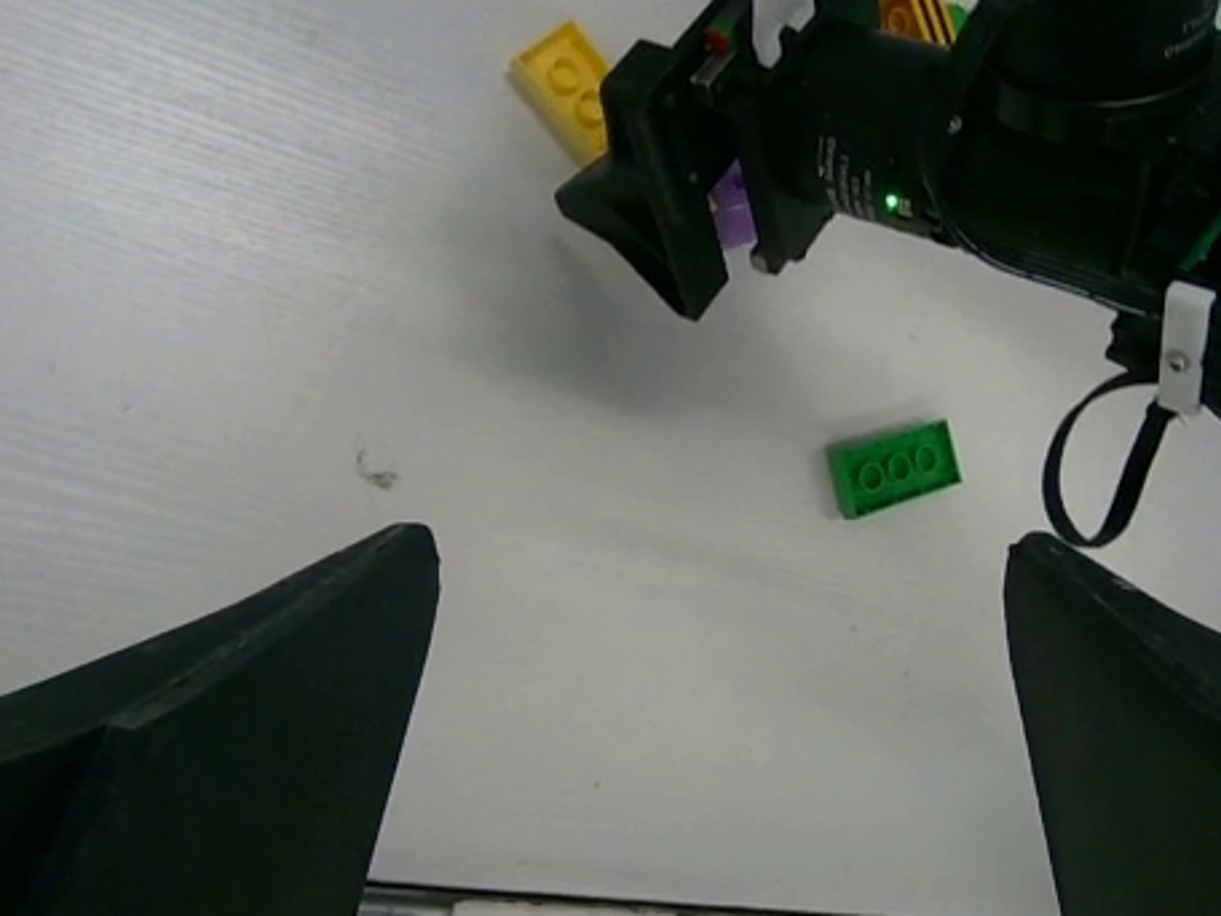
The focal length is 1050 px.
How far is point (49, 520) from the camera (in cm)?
32.7
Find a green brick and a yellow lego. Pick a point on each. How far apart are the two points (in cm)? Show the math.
Green brick: pixel (890, 470), depth ≈ 46.7 cm
Yellow lego: pixel (558, 73), depth ≈ 41.4 cm
Offset in the image plane ≈ 21.1 cm
Depth offset = 46.7 − 41.4 = 5.3 cm
Distance = √(offset in the image plane² + depth offset²) = √(21.1² + 5.3²) = 21.8 cm
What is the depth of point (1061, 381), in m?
0.537
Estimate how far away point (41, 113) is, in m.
0.335
